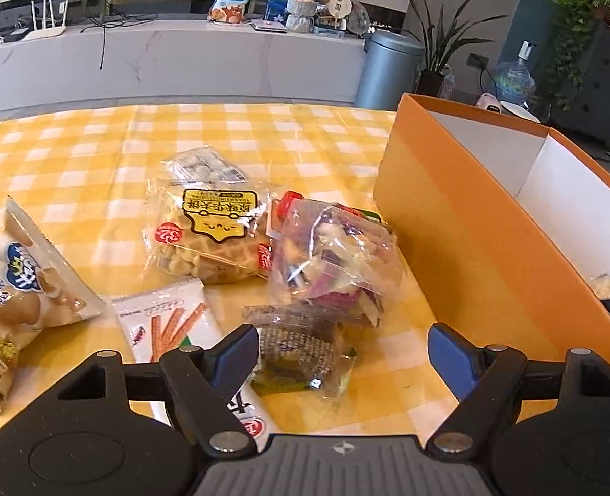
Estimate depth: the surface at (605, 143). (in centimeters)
It's 231.7 cm away.
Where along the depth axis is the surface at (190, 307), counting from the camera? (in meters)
Estimated at 0.232 m.
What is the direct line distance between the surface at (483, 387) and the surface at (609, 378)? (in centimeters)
3.4 cm
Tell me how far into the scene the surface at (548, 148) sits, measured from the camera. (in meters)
0.363 m from the camera.
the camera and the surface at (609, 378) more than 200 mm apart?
No.
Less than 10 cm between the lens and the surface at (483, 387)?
Yes.
